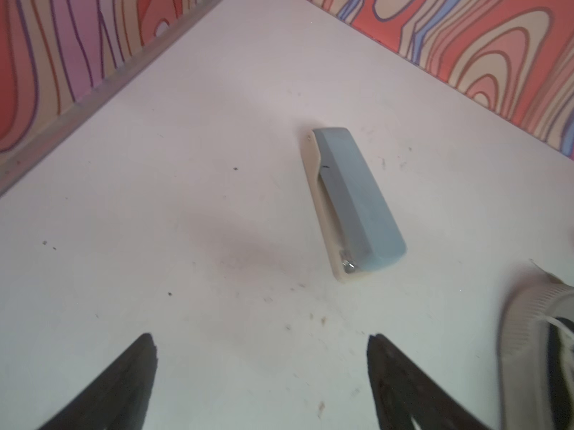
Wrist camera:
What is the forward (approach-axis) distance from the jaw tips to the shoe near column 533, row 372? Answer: 6.7 cm
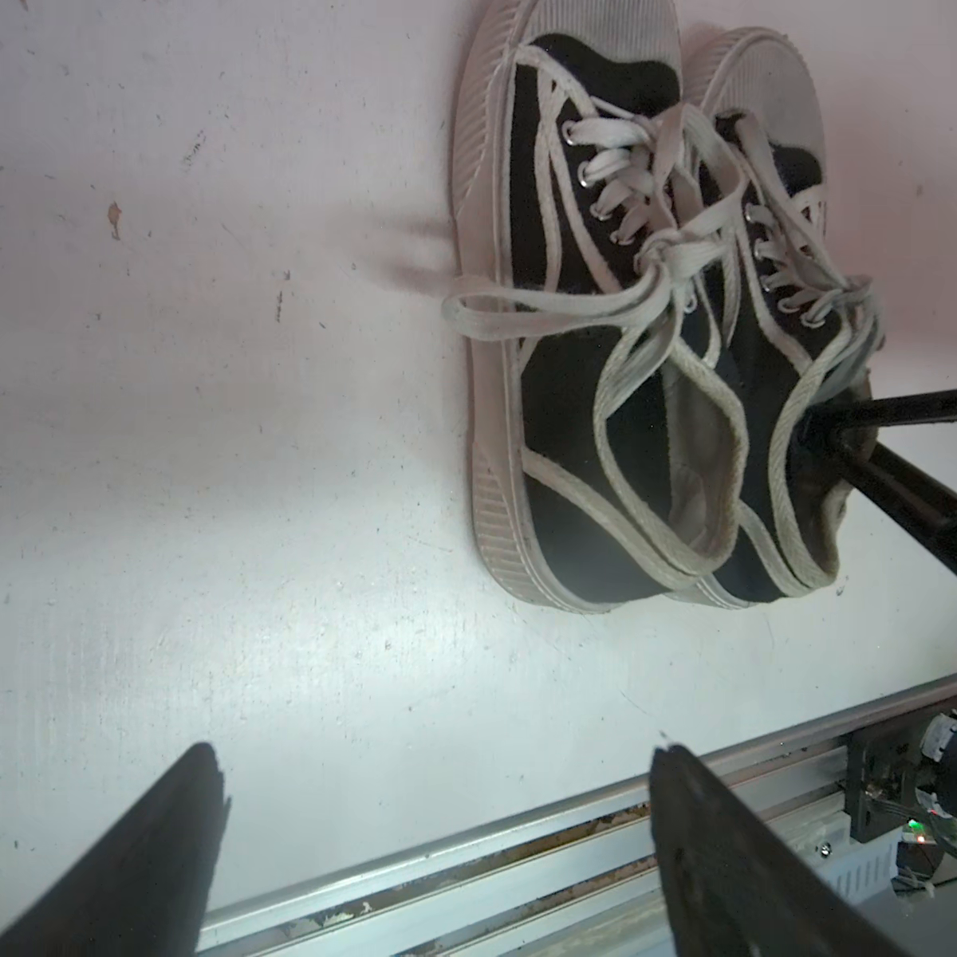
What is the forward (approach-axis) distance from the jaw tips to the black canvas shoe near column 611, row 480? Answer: 9.1 cm
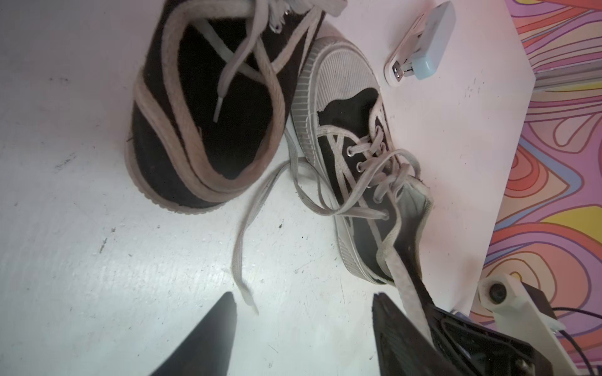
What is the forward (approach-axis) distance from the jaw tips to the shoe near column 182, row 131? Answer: 3.0 cm
